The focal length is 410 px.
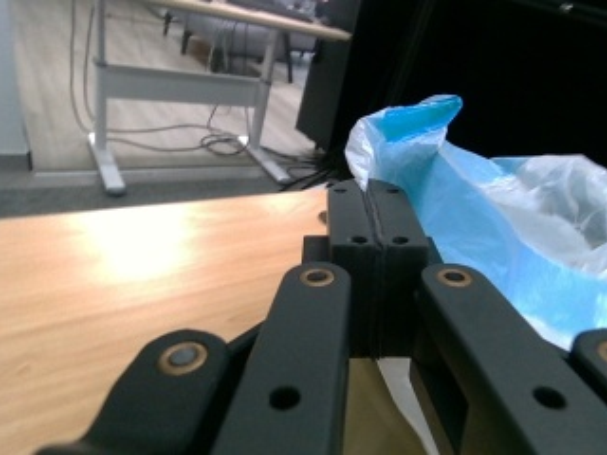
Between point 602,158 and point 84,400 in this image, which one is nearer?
point 84,400

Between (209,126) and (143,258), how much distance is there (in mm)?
2073

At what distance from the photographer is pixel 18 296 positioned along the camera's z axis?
0.366 m

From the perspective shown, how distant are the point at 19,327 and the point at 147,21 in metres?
4.661

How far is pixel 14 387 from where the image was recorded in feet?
0.985

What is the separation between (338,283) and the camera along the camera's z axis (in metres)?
0.074

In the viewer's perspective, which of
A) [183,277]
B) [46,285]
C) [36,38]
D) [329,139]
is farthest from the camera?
[36,38]

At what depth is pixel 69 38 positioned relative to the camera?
309.9cm

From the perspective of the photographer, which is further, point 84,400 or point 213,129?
point 213,129

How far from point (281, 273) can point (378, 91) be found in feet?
4.830

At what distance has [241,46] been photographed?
2.760m

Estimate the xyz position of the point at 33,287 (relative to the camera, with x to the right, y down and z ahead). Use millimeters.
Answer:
(-236, 52, 378)

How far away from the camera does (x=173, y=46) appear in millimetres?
3731

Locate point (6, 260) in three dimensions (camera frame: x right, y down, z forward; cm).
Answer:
(-27.2, 3.1, 39.8)

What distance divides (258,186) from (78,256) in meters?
1.561

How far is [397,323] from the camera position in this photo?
0.090 m

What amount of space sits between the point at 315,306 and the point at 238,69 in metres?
3.187

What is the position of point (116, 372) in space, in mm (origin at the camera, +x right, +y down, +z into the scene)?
(-143, 112, 327)

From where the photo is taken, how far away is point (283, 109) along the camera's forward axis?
3025 millimetres

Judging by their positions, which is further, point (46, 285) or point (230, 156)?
point (230, 156)

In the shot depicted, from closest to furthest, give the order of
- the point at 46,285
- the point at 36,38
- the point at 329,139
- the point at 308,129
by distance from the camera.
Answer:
1. the point at 46,285
2. the point at 329,139
3. the point at 308,129
4. the point at 36,38

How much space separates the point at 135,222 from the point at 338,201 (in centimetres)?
42.9

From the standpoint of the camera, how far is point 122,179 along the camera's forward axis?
1726mm
